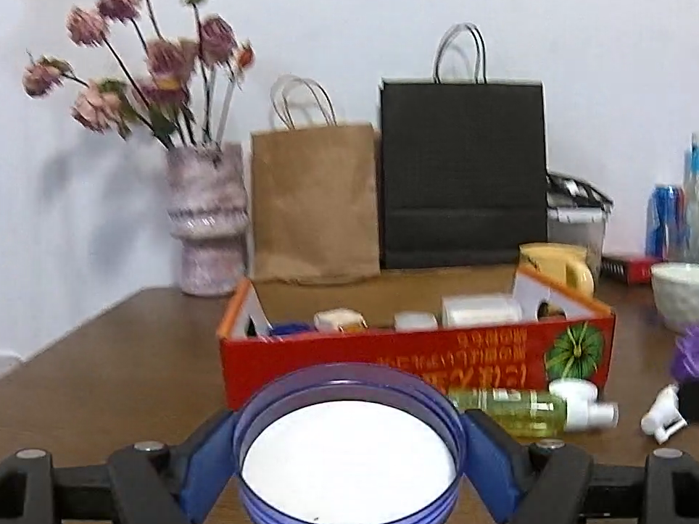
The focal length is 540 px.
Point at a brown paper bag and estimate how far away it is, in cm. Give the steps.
Pixel: (312, 175)
Opposite edges: (251, 181), (375, 178)
Apparent span = √((375 - 251)² + (181 - 178)²) = 124 px
Physical span ≈ 20.5 cm
Depth = focal length · physical span / apparent span = 540 · 20.5 / 124 = 89.3 cm
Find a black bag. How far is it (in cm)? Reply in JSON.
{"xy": [461, 172], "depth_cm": 78.0}
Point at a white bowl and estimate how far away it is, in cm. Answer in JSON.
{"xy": [687, 293], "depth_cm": 54.2}
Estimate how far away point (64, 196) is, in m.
0.922
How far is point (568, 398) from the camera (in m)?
0.372
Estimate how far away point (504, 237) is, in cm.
79.2
